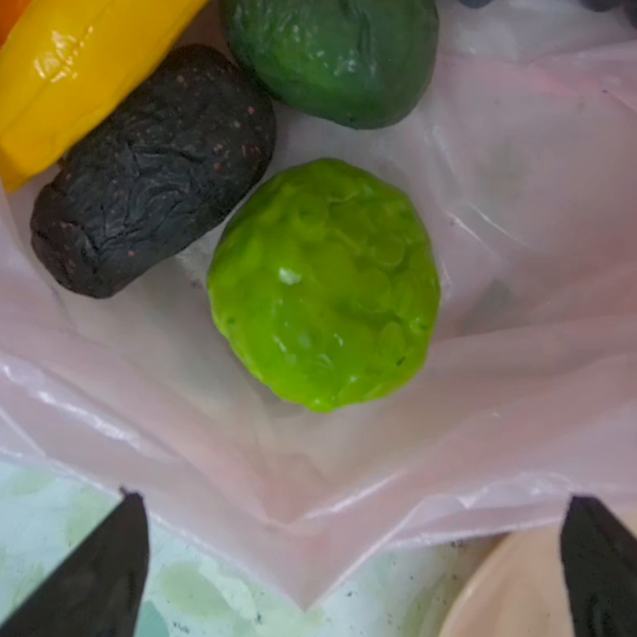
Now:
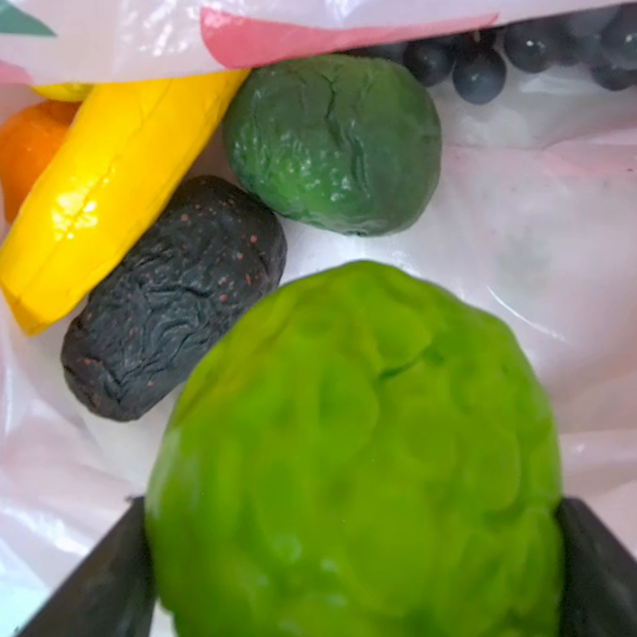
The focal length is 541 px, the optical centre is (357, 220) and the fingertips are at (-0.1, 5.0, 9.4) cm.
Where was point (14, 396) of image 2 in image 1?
out of view
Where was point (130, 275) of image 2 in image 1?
[118, 133]
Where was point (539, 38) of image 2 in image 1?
out of view
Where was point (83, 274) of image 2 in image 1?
[73, 119]
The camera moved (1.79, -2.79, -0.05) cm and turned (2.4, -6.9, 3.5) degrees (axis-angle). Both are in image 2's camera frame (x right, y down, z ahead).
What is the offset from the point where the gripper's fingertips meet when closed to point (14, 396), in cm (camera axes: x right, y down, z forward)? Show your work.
Same point in image 1: out of view, so can't triangulate
Depth by eye ≈ 14.6 cm
Right of the camera ≈ -9.3 cm
Down from the camera ≈ 4.4 cm
From the fingertips = (right, down, depth) - fingertips = (-9.3, 4.4, 14.6) - (-0.1, 5.0, 9.4) = (-9.2, -0.6, 5.2) cm
Between the fingers? no
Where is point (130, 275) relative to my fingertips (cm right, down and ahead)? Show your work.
Same point in image 1: (118, 133)
Lens distortion: small, but non-square pixels can throw off triangulation
Depth by eye ≈ 16.1 cm
Right of the camera = (x - centre x) × depth / focal length = (130 - 357) × 16.1 / 541 = -6.8 cm
Down from the camera = (y - centre y) × depth / focal length = (275 - 220) × 16.1 / 541 = 1.6 cm
From the fingertips = (right, down, depth) - fingertips = (-6.8, 1.6, 16.1) - (-0.1, 5.0, 9.4) = (-6.7, -3.4, 6.7) cm
Between the fingers? no
